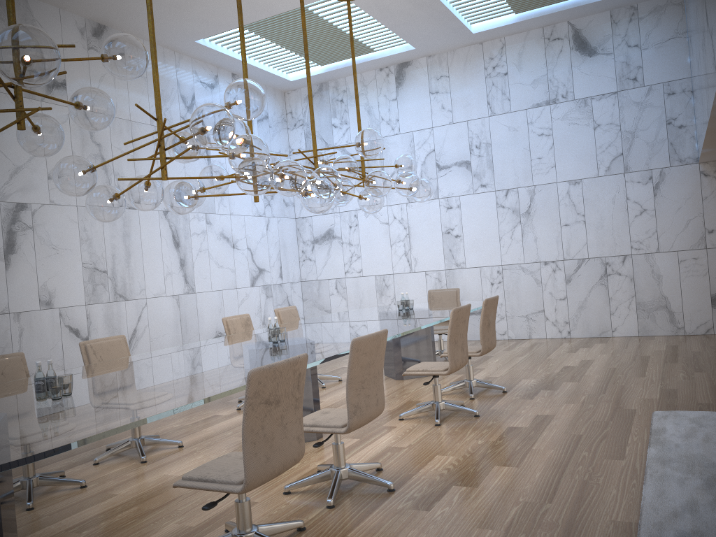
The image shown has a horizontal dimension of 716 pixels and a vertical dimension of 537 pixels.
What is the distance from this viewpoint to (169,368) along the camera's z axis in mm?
4289

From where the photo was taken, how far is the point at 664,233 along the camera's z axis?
9239 mm

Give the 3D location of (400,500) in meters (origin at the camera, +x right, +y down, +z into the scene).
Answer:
(0.25, 1.39, 3.72)

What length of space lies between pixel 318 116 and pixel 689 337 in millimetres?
7399

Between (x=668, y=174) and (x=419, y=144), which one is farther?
(x=419, y=144)

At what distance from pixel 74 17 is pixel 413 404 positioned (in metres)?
6.48

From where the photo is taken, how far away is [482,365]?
8.13 metres

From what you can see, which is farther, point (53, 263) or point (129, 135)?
point (129, 135)

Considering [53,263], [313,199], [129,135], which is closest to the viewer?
[313,199]

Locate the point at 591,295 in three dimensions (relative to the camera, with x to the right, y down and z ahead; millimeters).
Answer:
(3668, 423, 9754)

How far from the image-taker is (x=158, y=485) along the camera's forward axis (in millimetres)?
4388

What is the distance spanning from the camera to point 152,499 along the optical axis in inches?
162

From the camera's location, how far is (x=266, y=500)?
12.8ft

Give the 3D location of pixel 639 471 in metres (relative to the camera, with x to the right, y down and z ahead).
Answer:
(1.74, 1.26, 3.84)

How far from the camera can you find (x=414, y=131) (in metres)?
11.0

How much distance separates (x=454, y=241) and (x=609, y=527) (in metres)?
7.84

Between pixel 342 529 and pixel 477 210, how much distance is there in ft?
25.8

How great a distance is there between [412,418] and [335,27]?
21.0 ft

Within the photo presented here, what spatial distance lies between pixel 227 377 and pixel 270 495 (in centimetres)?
92

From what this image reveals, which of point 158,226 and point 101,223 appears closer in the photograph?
point 101,223

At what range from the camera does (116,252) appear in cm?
829

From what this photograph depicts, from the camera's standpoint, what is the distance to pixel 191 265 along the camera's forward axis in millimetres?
9546

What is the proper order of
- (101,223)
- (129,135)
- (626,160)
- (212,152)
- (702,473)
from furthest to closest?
(212,152) > (626,160) > (129,135) > (101,223) > (702,473)
